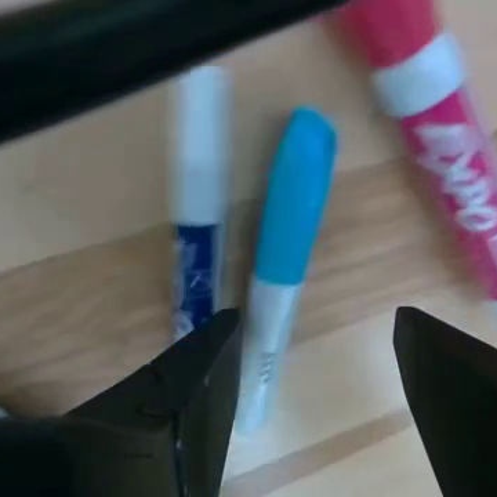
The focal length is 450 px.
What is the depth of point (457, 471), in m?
0.078
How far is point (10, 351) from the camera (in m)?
0.099
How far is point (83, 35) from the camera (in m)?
0.076
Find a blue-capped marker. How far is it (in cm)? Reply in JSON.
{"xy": [301, 171], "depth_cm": 9.2}
